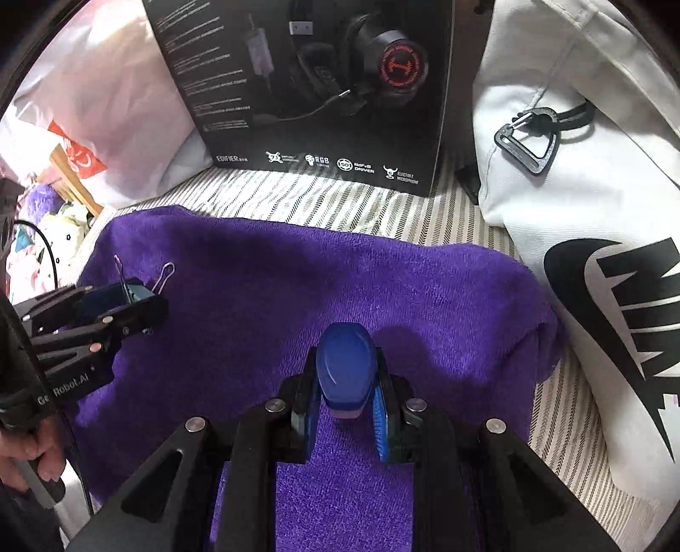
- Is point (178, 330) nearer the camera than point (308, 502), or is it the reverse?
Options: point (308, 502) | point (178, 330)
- point (308, 502)
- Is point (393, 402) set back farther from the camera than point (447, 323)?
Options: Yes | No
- No
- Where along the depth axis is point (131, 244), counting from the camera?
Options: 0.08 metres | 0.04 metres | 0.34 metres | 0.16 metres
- 0.16 metres
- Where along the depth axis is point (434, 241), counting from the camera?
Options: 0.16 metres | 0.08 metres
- 0.16 metres
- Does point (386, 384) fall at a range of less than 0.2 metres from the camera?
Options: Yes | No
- Yes
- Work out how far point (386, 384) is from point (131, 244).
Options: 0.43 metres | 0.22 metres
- 0.22 metres
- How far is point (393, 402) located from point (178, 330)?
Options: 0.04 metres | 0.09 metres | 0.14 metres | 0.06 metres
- 0.14 metres
